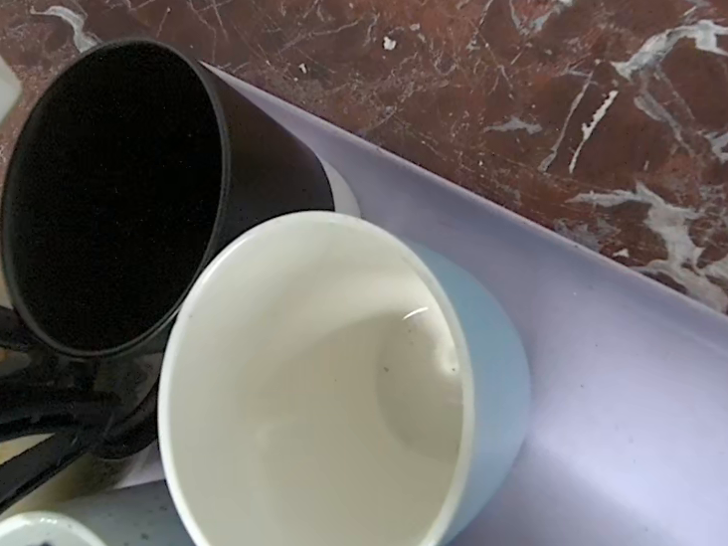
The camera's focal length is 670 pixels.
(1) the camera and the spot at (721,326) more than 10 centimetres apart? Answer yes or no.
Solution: yes
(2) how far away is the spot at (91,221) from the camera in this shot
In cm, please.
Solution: 23.4
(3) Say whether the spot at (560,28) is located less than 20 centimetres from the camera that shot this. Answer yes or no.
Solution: no
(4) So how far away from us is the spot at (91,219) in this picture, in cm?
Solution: 23.5
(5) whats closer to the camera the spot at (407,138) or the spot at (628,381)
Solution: spot at (628,381)
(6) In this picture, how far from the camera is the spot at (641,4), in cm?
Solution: 23.5
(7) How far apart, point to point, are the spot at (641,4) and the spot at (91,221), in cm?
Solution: 20.9
